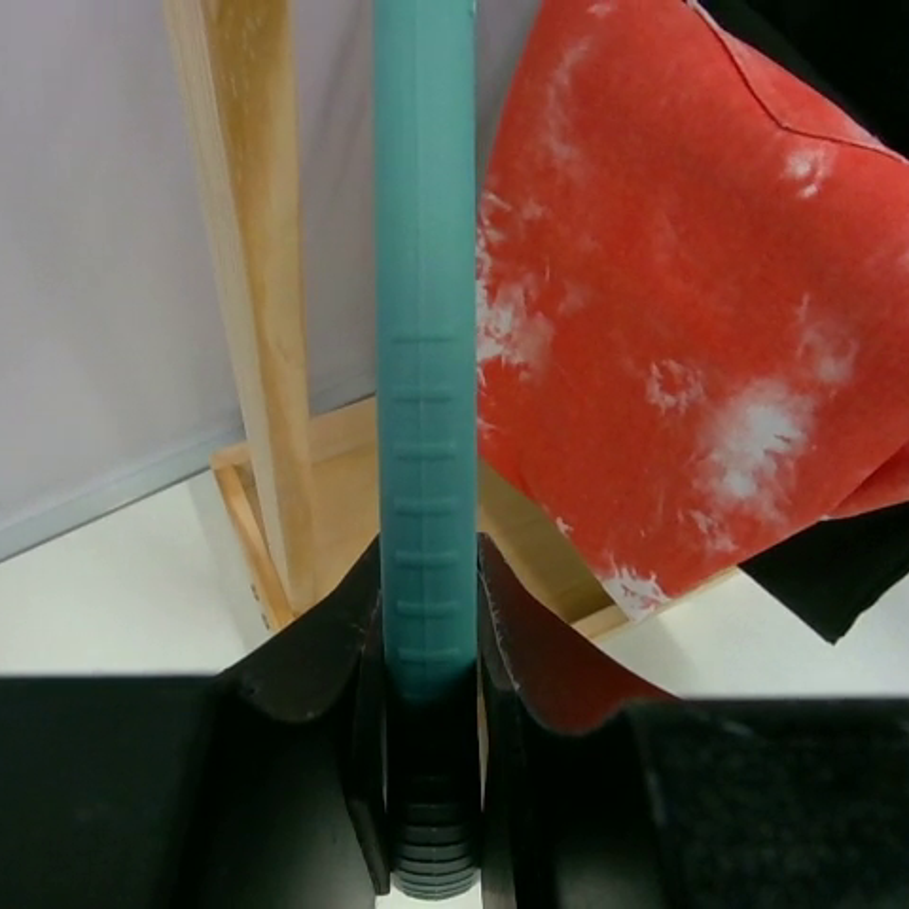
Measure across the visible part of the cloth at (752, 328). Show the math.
Physical span: about 19.9 cm
Endpoints: (752, 50), (752, 553)
Span in pixels = 553 - 50 = 503 px
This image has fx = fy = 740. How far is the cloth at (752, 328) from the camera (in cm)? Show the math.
Distance from the camera = focal length * physical span / span in pixels = 740 * 19.9 / 503 = 29.3 cm
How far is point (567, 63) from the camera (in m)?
0.29
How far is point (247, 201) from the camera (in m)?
0.17
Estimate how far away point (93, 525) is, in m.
0.56
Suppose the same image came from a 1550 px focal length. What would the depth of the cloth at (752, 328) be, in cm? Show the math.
Distance from the camera = focal length * physical span / span in pixels = 1550 * 19.9 / 503 = 61.3 cm
